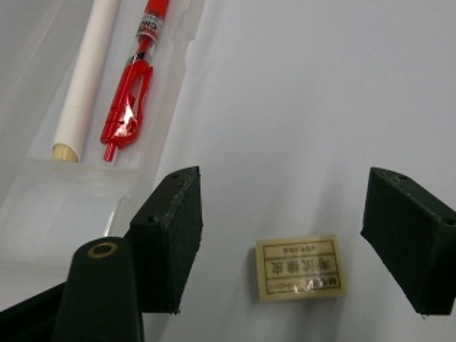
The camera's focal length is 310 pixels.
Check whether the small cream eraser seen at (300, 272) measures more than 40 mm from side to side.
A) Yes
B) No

B)

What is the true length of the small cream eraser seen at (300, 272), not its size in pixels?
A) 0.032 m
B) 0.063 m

A)

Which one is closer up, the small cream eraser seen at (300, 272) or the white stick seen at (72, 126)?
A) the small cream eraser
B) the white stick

A)

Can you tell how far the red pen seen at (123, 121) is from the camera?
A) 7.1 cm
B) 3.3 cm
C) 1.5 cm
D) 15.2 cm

D)

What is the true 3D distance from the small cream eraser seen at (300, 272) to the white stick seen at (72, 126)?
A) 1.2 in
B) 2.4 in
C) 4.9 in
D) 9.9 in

C)

